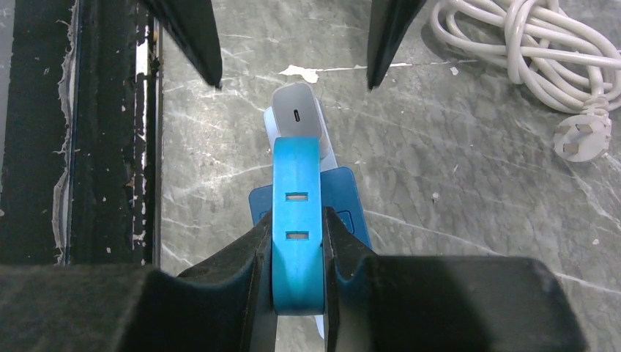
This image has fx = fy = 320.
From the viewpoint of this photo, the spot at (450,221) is 0.255 m away.
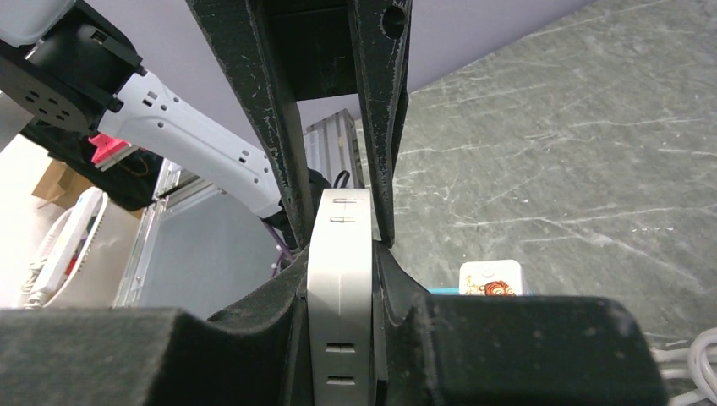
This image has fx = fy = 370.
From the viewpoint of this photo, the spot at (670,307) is 0.335 m away.
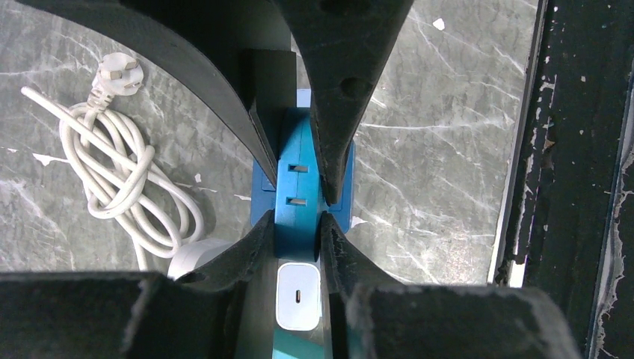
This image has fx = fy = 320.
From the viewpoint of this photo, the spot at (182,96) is 0.295 m away.
